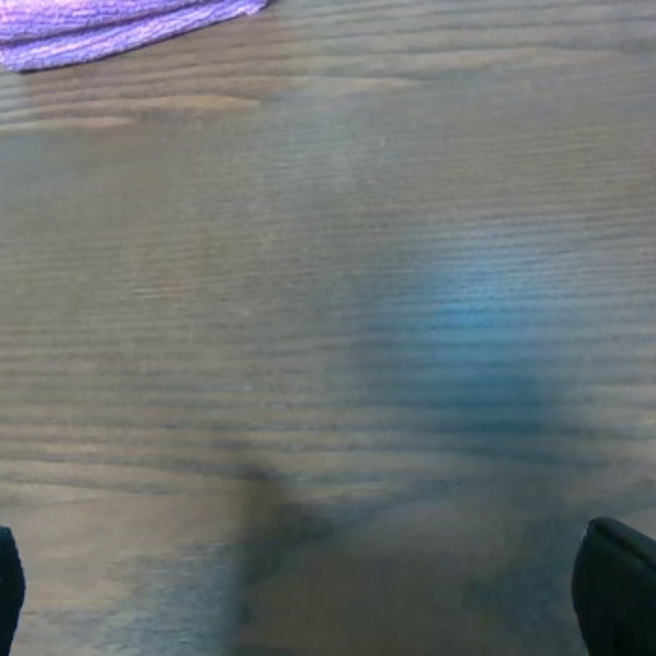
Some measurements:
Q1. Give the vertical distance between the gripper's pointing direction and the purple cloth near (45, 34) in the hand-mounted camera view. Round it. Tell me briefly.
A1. About 8 centimetres up.

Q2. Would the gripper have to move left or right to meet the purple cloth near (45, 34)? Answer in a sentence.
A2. Pretty sure it's left.

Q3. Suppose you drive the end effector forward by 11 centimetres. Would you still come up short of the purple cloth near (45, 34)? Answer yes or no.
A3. yes

